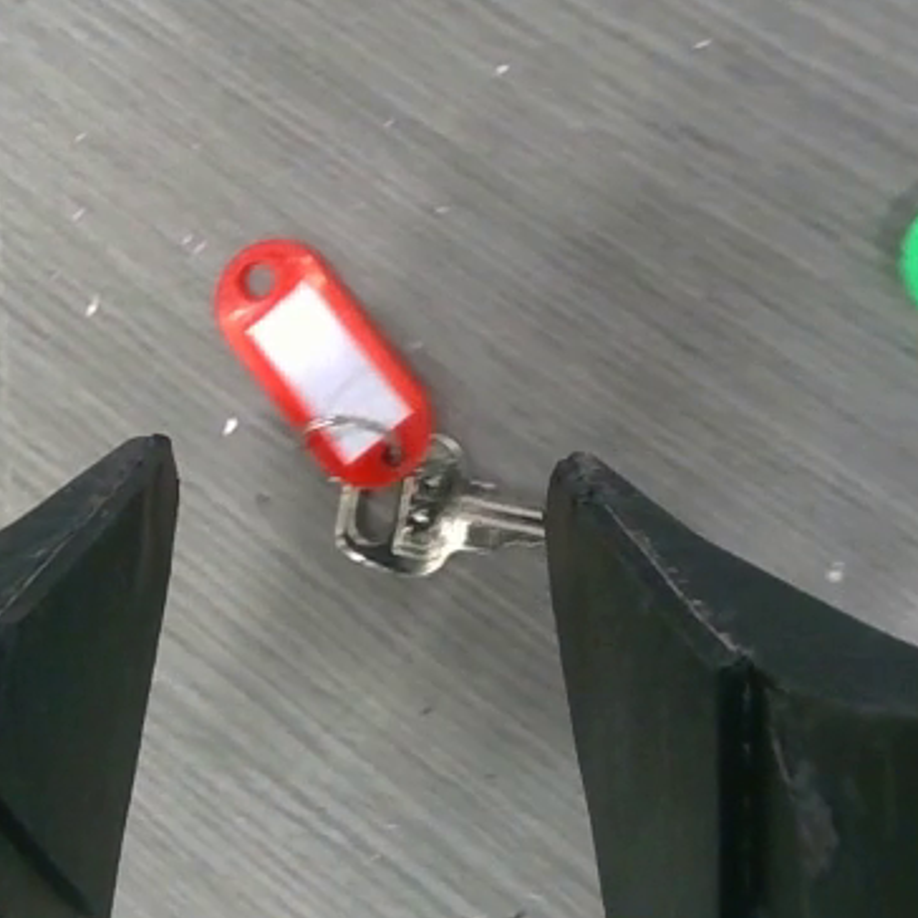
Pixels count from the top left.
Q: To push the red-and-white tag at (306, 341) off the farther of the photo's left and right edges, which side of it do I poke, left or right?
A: left
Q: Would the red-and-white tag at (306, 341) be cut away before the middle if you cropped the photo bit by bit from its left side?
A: yes
